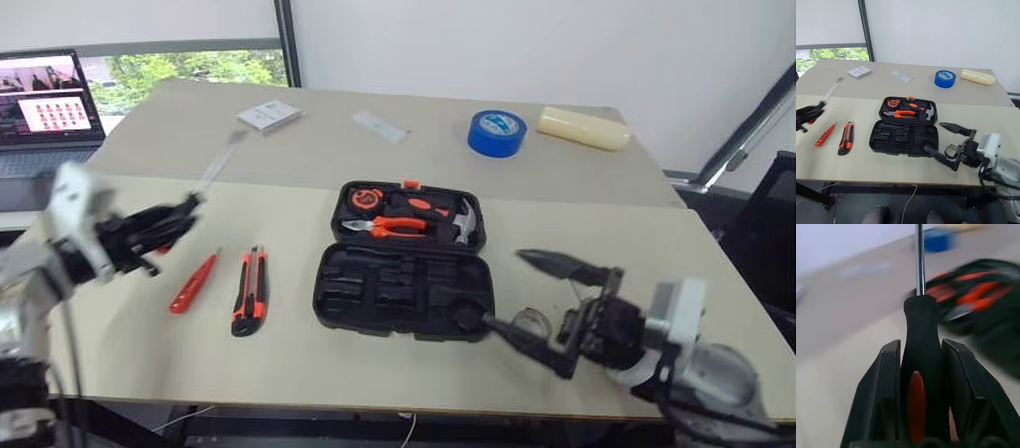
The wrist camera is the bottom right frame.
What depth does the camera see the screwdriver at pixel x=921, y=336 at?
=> ~3.5 inches
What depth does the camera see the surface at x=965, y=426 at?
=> ~2.5 inches
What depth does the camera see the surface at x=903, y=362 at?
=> ~3.4 inches
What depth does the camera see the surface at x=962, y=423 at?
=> ~2.6 inches
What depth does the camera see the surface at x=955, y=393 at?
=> ~2.9 inches
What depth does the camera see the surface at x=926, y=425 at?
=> ~2.8 inches
